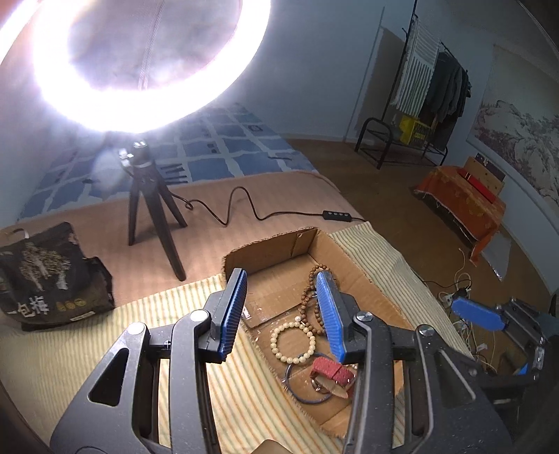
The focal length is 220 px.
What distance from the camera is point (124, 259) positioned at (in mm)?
289

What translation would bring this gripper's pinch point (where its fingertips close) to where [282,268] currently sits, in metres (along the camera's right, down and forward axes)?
(0.003, 0.041, 0.205)

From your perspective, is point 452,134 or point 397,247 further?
point 452,134

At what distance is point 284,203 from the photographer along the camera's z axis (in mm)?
479

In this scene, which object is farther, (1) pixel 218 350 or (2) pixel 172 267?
(2) pixel 172 267

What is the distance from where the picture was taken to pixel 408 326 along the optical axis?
22.2 cm

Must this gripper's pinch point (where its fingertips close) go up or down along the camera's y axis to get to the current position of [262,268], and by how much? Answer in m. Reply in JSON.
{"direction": "down", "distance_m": 0.040}

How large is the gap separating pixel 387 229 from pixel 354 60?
1493 millimetres

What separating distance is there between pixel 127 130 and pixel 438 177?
1693 millimetres

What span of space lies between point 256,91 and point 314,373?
163.7cm

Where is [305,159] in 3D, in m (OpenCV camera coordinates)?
(0.085, -0.206, 0.707)

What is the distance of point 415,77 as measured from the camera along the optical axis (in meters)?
1.267

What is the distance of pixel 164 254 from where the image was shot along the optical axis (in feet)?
1.048

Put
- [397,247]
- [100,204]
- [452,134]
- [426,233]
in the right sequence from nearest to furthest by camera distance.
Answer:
1. [100,204]
2. [397,247]
3. [426,233]
4. [452,134]

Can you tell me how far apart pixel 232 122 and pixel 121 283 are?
2.838ft

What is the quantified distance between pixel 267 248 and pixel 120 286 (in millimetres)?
241

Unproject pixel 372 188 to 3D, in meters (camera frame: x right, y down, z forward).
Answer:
(0.633, -0.218, 1.378)

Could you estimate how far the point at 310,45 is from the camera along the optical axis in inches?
48.15

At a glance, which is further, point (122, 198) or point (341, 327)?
point (122, 198)

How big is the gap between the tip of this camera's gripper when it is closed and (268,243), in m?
0.170

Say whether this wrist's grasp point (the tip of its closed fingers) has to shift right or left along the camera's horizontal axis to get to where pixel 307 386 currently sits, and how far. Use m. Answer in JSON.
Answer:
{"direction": "right", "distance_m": 0.034}

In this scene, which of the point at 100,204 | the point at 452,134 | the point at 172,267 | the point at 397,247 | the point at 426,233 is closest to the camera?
the point at 172,267

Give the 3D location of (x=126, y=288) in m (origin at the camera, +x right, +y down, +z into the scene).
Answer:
(-0.232, 0.103, 0.251)

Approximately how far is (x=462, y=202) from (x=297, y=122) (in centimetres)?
145.6

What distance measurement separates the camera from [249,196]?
18.11 inches

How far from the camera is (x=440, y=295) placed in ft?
2.462

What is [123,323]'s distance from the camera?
0.209 m
